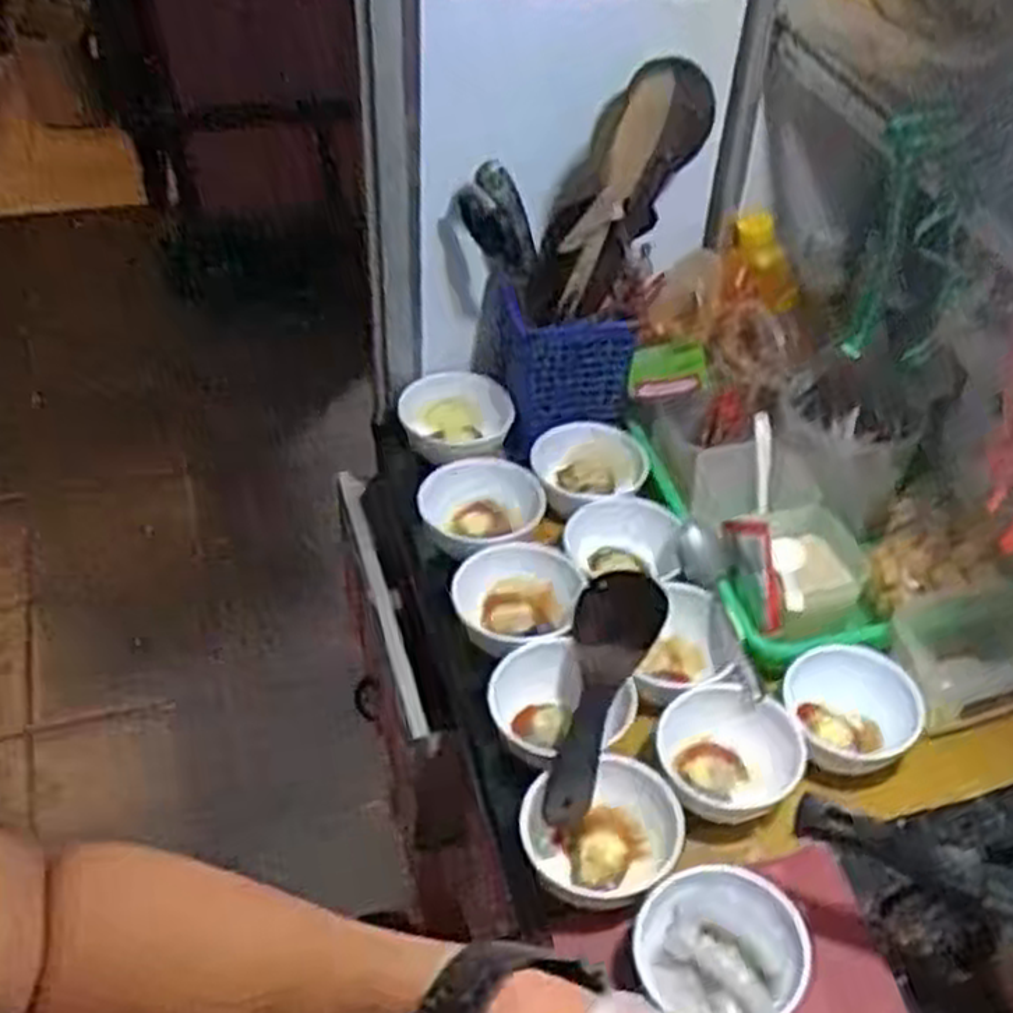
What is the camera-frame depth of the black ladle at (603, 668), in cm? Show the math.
Opposite edges: (644, 571), (543, 819)
Physical span parallel to the image plane ≈ 17.2 cm
Apparent span = √((644 - 543)² + (819 - 571)²) = 268 px
Focal length ≈ 1090 px
Distance from the camera = focal length × physical span / apparent span = 1090 × 17.2 / 268 = 70.0 cm
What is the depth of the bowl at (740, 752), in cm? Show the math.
Opposite edges: (654, 750), (807, 750)
Physical span parallel to the image plane ≈ 9.9 cm
Apparent span = 807 - 654 = 153 px
Distance from the camera = focal length × physical span / apparent span = 1090 × 9.9 / 153 = 70.5 cm
